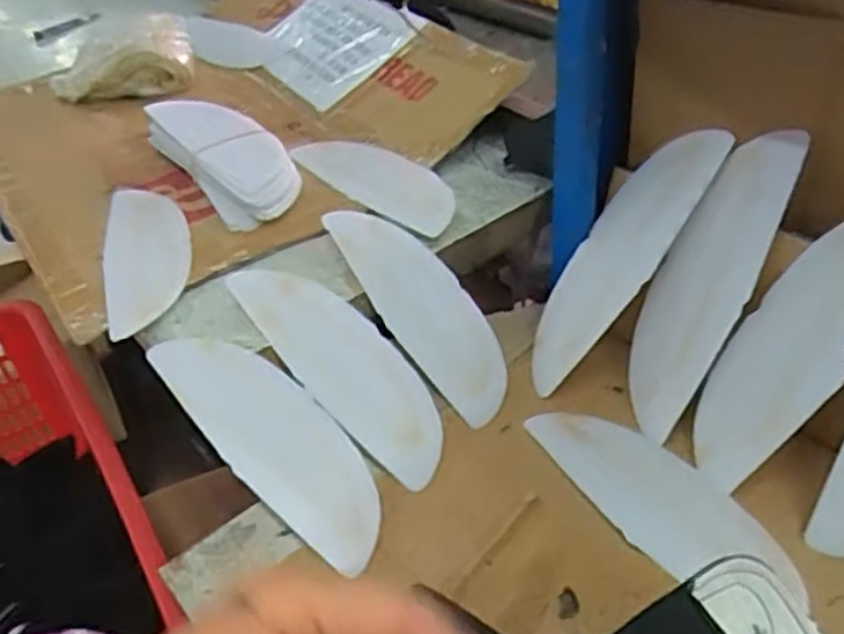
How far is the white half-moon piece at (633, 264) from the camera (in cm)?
59.4
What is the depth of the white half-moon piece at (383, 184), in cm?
75.6
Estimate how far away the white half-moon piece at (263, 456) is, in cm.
57.2
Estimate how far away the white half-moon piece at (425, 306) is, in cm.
65.7
